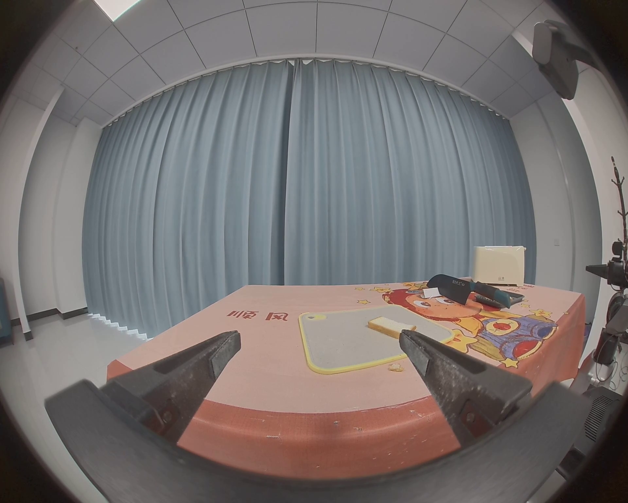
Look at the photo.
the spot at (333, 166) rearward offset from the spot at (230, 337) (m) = 1.12
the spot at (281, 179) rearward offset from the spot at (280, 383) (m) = 1.02
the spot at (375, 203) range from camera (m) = 1.20
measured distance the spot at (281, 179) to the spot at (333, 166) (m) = 0.40
